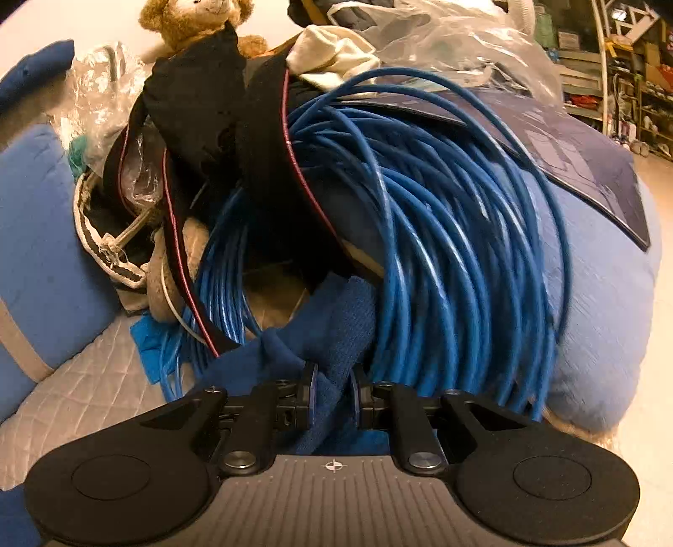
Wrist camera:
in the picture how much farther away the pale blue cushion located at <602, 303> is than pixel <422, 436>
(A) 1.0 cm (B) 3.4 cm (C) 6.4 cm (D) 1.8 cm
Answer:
(C)
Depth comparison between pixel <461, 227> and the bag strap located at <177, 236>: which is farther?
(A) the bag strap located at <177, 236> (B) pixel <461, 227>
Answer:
(A)
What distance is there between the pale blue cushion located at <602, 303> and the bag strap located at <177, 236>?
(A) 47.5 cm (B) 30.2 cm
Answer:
(B)
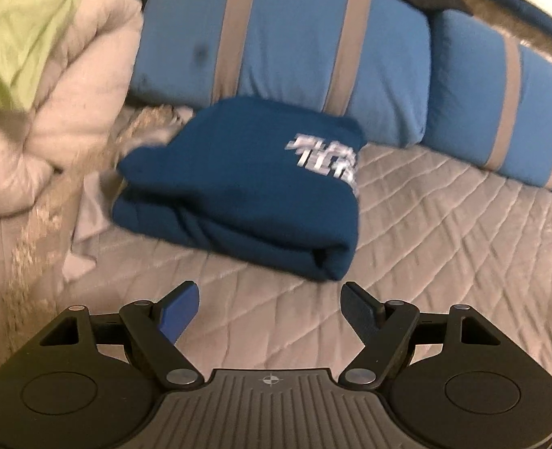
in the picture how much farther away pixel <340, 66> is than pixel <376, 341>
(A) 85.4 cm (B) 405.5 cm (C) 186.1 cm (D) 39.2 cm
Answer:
(D)
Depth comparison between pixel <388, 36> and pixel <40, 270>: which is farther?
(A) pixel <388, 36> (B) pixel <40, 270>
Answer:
(A)
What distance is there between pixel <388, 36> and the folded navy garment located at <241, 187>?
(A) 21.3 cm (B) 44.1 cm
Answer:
(B)
